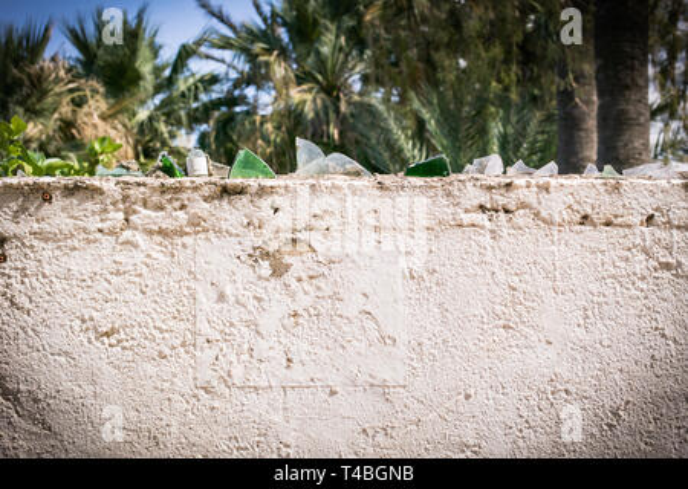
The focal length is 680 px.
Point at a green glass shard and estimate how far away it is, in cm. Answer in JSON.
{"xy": [430, 168], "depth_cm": 80.2}
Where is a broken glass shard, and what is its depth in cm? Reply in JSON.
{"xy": [334, 167], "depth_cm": 84.1}
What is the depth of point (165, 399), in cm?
72.8
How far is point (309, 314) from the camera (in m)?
0.734
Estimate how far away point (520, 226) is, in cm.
75.0
